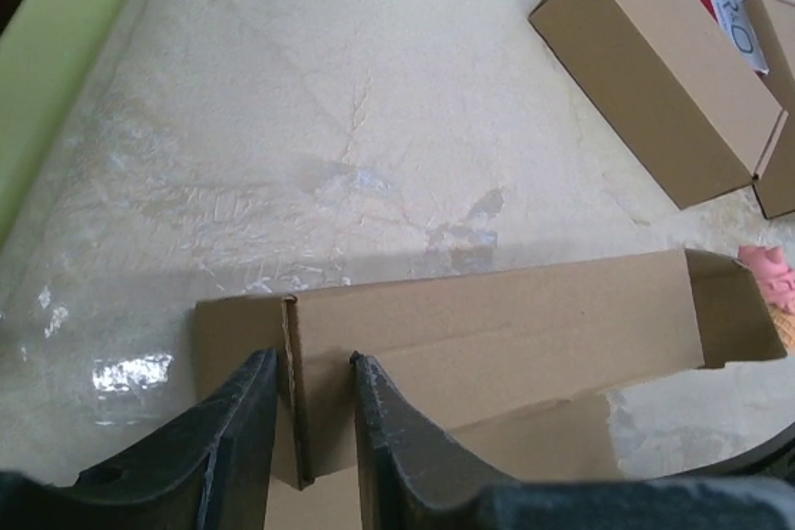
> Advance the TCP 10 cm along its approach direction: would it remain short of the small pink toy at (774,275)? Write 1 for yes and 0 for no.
1
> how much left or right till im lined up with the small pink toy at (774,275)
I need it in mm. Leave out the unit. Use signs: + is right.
299
